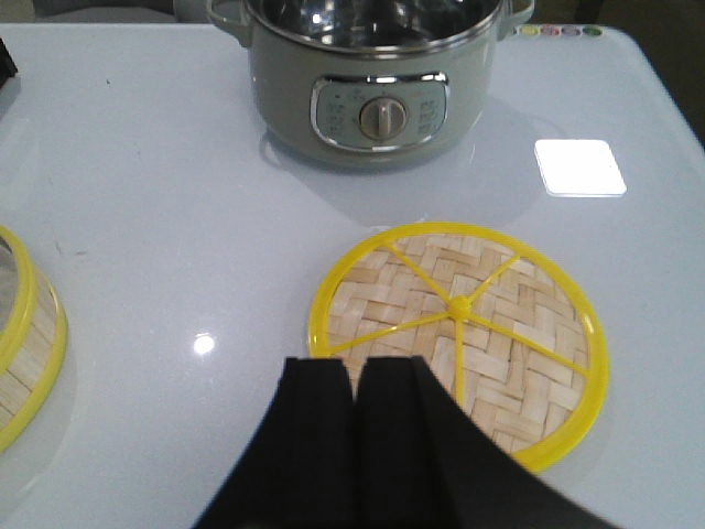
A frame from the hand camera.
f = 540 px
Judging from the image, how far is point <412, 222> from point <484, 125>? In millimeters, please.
Roughly 170mm.
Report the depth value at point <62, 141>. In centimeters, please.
That's 57.2cm.
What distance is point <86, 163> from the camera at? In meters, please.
Maybe 0.552m.
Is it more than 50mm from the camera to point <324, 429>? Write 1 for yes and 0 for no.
1
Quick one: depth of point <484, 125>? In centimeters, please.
I'd say 60.1cm.
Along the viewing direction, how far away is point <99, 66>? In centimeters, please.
I'd estimate 66.0cm.
